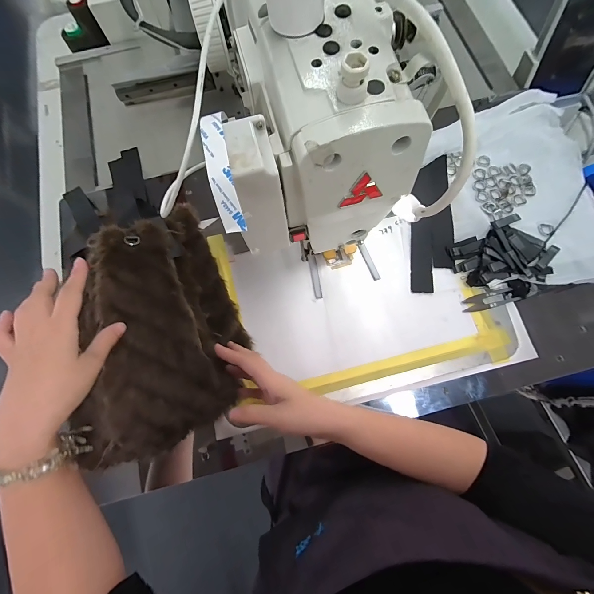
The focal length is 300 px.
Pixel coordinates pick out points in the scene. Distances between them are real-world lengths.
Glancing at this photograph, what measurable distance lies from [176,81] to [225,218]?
43.0 cm

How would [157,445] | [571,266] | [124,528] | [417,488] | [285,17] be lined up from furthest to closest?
1. [124,528]
2. [571,266]
3. [157,445]
4. [417,488]
5. [285,17]

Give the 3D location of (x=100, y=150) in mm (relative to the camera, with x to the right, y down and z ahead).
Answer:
(-346, -258, 523)

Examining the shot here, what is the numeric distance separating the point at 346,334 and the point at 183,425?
233mm

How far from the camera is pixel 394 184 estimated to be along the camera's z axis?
0.241 metres

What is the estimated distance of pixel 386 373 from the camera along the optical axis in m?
0.397

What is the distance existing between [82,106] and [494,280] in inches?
30.32

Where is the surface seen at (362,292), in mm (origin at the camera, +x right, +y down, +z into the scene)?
(94, -7, 425)

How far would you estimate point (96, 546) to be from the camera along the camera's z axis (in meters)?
0.273

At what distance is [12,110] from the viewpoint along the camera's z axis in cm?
174.7

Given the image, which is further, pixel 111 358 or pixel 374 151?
pixel 111 358

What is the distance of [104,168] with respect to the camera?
0.511 m

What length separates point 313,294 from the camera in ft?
1.398

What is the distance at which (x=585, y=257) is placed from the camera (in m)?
0.428

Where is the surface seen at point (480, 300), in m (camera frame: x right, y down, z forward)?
(0.258, 0.005, 0.417)

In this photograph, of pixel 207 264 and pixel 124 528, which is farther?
pixel 124 528

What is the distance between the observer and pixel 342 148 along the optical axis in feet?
0.639

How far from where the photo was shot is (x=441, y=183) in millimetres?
468

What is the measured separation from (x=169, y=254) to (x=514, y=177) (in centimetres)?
52.7

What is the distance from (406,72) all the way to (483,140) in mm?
358

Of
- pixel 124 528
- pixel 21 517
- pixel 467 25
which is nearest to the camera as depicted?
pixel 21 517

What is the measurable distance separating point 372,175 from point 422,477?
31.6 cm

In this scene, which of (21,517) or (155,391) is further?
(155,391)
